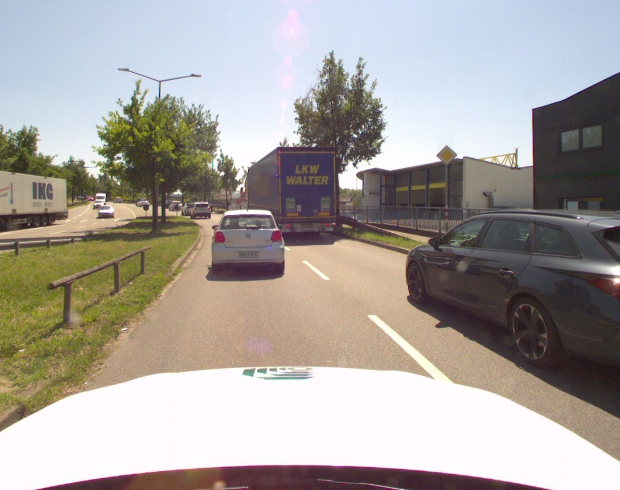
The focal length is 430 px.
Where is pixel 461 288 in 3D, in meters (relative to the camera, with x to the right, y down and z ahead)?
(1.84, 0.50, 5.61)

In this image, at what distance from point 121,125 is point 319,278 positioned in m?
17.6

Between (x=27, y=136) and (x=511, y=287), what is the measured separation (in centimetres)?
4554

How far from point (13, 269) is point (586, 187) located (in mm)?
24065

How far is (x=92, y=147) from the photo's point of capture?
20.4m

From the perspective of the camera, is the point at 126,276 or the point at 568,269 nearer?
the point at 568,269

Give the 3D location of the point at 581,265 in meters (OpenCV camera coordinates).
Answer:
(2.26, 0.15, 3.90)

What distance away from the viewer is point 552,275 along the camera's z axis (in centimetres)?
408

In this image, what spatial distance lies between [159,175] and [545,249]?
1859 cm

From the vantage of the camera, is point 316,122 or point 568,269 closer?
point 568,269

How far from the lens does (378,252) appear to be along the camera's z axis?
13.9 metres

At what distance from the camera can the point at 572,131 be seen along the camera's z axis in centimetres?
2282

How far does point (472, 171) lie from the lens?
3722 cm

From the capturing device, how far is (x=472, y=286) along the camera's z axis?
17.2 ft

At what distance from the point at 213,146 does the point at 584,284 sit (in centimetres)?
2937

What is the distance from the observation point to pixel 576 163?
2249cm

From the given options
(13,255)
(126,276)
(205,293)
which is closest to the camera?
(205,293)

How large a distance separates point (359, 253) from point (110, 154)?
45.9 ft

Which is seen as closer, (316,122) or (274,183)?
(274,183)

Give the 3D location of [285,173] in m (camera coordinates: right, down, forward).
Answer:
(-1.11, -3.04, 18.35)

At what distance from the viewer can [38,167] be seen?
38406 mm

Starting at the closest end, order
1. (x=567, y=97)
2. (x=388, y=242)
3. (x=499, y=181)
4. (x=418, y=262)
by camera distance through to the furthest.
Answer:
(x=418, y=262) < (x=388, y=242) < (x=567, y=97) < (x=499, y=181)

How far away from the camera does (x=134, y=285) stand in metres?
7.51
